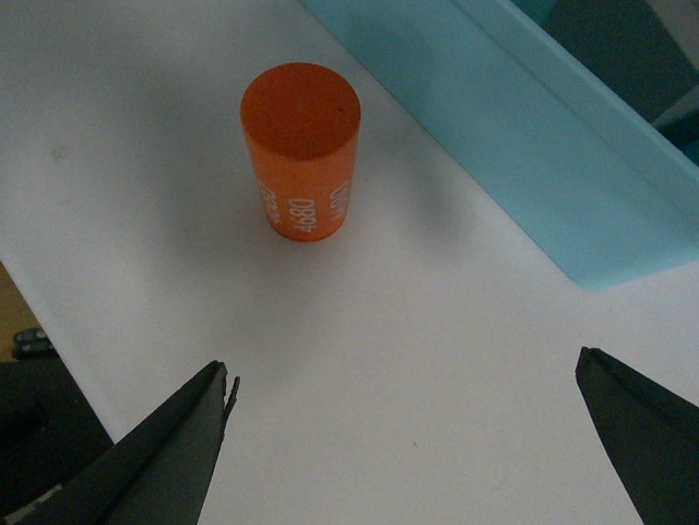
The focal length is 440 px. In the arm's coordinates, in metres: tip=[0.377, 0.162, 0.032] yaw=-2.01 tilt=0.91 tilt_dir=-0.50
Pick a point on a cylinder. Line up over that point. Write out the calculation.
Cylinder: pixel (300, 148)
Where the gripper would land: (343, 406)
Offset right in the image ≈ -0.024 m
Offset up in the image ≈ 0.087 m
Image right, in the arm's axes = (cos(yaw), sin(yaw)) = (cos(-2.01), sin(-2.01)) = (-0.425, -0.905)
Image up, in the arm's axes = (-sin(yaw), cos(yaw)) = (0.905, -0.425)
Move = offset right × image right + offset up × image up = -0.024 × (-0.425, -0.905) + 0.087 × (0.905, -0.425) = (0.089, -0.015) m
Goal = tip + move = (0.377, 0.162) + (0.089, -0.015) = (0.466, 0.147) m
Length of the move = √(0.089² + (-0.015)²) = 0.090 m
Lined up before the move (within 0.02 m)? 0.090 ≥ 0.02, so no
